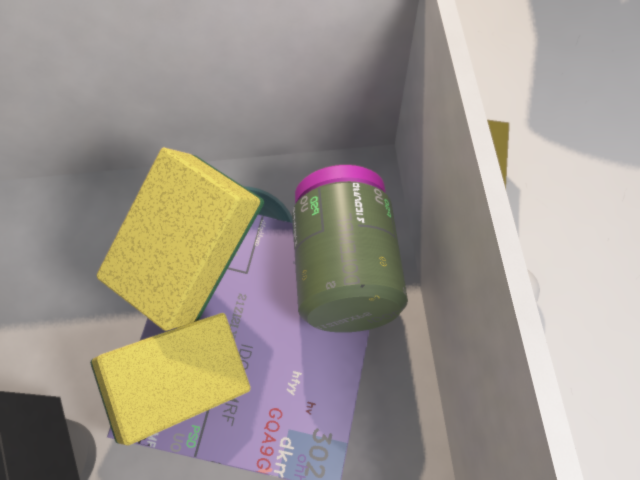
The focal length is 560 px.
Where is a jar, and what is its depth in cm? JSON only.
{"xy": [346, 251], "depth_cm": 38.0}
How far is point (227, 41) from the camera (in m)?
0.426
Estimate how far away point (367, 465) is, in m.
0.445
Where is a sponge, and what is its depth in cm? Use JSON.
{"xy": [178, 239], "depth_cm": 36.1}
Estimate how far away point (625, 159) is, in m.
0.562
